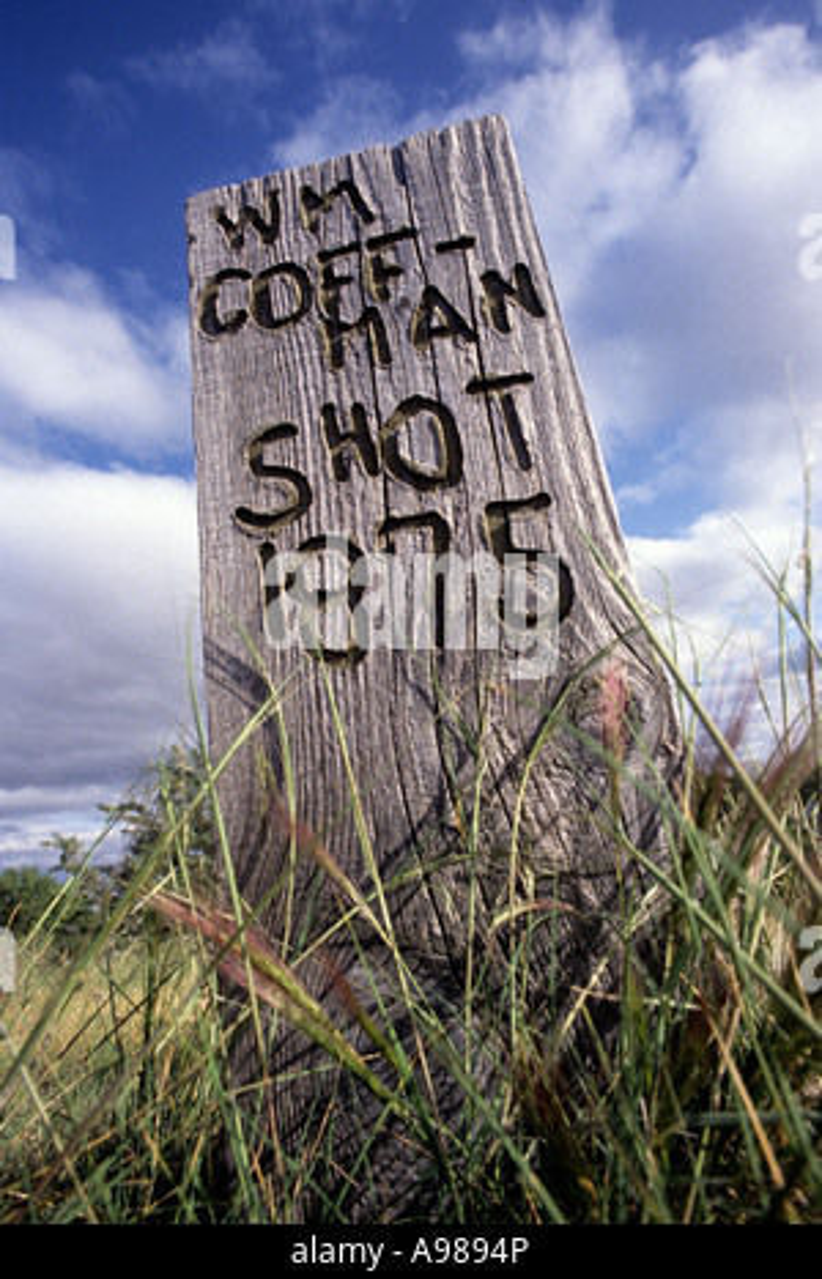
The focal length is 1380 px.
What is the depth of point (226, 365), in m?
1.01
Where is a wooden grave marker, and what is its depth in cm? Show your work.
Position in the image: (360, 480)
Opposite edges: (368, 152), (417, 1179)
Size in pixels = √((417 - 368)² + (1179 - 152)²) = 1028 px
Real size ≈ 70.0 cm
Depth = focal length × real size / size in pixels = 1380 × 70.0 / 1028 = 94.0 cm
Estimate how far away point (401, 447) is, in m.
0.95
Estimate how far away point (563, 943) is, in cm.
84.4
